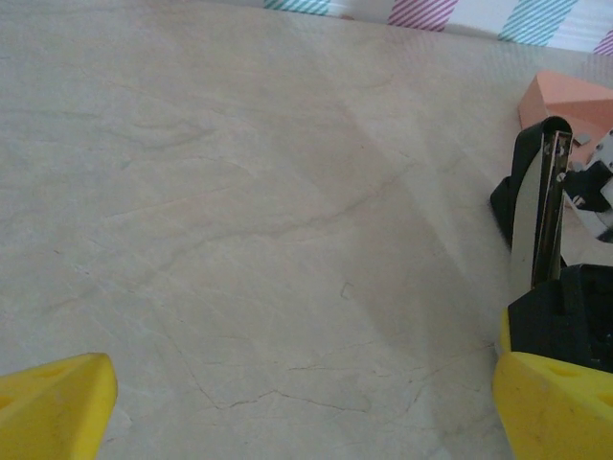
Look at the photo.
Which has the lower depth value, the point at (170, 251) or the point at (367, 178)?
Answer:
the point at (170, 251)
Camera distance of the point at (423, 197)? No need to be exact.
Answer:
14 in
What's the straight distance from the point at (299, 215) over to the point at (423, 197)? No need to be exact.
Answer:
5 in
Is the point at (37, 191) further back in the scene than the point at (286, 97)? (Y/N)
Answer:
N
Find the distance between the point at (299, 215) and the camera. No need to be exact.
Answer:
12 in
